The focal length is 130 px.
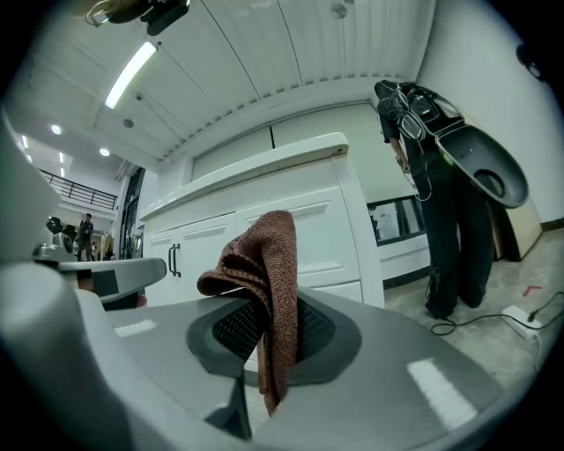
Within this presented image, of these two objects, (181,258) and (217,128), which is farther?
(217,128)

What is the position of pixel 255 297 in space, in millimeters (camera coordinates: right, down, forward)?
(-17, 50, 79)

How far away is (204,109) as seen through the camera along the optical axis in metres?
1.705

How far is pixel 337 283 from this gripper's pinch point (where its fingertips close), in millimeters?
226

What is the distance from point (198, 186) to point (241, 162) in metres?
0.176

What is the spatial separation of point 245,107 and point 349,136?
1.768 meters

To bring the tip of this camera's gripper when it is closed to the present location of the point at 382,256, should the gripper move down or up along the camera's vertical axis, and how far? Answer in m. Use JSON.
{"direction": "down", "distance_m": 0.297}

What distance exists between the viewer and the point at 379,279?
245 millimetres

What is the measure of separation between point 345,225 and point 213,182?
39.3 centimetres

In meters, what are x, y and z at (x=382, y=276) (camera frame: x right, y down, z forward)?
(0.936, 0.515, 0.998)

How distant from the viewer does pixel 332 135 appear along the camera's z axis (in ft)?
1.000

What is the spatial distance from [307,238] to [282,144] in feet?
6.325

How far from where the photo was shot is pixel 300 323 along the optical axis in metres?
0.074

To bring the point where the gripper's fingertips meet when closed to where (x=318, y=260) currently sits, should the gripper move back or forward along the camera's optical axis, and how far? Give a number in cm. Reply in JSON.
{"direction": "forward", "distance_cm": 18.7}

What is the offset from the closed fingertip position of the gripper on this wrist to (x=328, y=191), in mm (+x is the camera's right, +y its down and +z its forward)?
(121, -123, 203)

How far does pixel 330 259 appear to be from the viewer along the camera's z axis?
0.285 meters

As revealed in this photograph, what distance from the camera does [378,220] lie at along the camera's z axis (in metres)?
1.398

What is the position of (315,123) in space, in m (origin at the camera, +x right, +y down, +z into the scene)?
(0.516, -1.484, 1.743)

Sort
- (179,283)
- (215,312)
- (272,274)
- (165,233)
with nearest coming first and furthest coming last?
1. (215,312)
2. (272,274)
3. (179,283)
4. (165,233)

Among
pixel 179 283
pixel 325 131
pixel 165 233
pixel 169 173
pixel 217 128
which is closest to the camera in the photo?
pixel 179 283

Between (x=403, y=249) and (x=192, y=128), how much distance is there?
3.729m

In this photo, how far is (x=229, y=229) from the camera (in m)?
0.374

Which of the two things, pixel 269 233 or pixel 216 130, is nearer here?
pixel 269 233

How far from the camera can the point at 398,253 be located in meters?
1.018

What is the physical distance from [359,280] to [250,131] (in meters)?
2.598

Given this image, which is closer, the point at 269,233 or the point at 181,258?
the point at 269,233

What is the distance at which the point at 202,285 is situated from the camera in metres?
0.083
